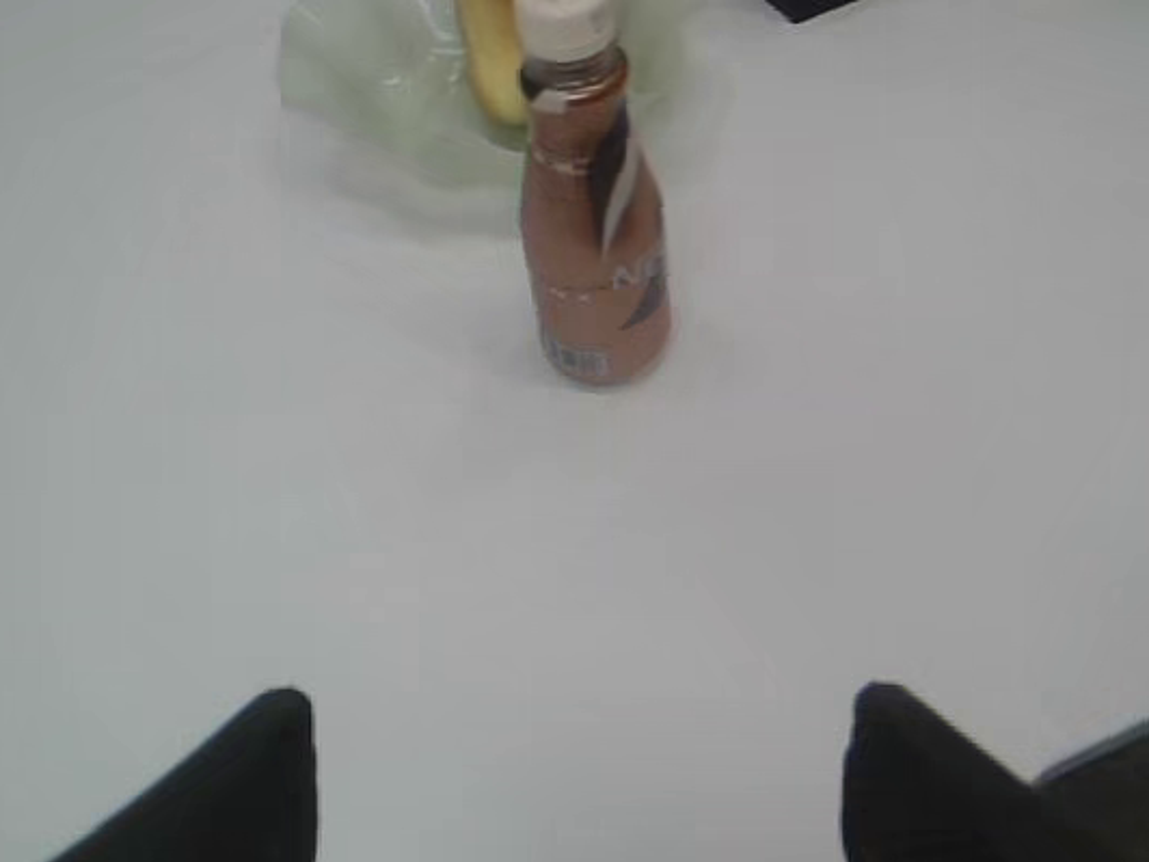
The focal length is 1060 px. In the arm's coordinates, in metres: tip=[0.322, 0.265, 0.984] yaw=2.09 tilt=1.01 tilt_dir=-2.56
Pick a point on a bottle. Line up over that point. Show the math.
Bottle: at (592, 199)
Where the gripper would land: below the picture
Error right in the picture ≈ -0.004 m
Error up in the picture ≈ 0.271 m
Picture right, in the arm's axes = (cos(yaw), sin(yaw)) = (cos(2.09), sin(2.09)) = (-0.496, 0.868)
Picture up, in the arm's axes = (-sin(yaw), cos(yaw)) = (-0.868, -0.496)
Move = error right * picture right + error up * picture up = -0.004 * (-0.496, 0.868) + 0.271 * (-0.868, -0.496) = (-0.233, -0.138) m
Goal = tip + move = (0.322, 0.265) + (-0.233, -0.138) = (0.089, 0.127) m
Length of the move = sqrt((-0.233)^2 + (-0.138)^2) = 0.271 m
Lined up to begin with (within 0.02 m)? 0.271 >= 0.02, so no
